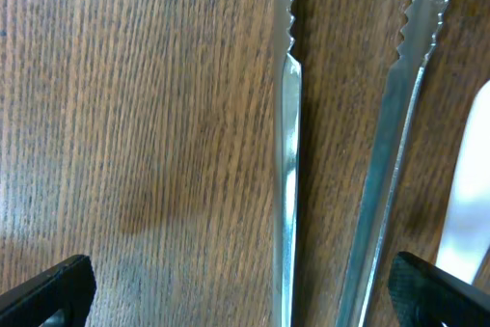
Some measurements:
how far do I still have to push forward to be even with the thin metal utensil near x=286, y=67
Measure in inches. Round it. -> 1
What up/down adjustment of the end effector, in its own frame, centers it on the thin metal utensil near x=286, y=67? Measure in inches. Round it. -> up 2
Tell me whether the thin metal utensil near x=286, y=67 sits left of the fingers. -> No
